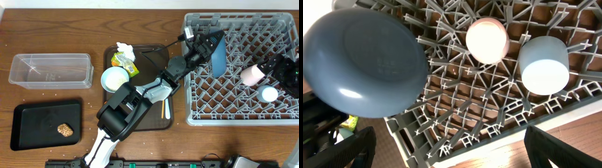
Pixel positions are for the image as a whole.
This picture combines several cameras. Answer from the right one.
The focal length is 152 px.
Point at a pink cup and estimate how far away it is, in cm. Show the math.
Pixel: (487, 39)
Edges: (472, 56), (503, 25)
Apparent size = sqrt((503 - 472)^2 + (56 - 25)^2) = 44 px
True size ≈ 6.0 cm
Depth = focal length * true size / apparent size = 152 * 6.0 / 44 = 20.7 cm
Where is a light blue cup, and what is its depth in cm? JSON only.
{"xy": [543, 65], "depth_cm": 20.2}
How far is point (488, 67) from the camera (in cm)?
32.4
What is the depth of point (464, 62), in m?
0.347
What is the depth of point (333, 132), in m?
0.216
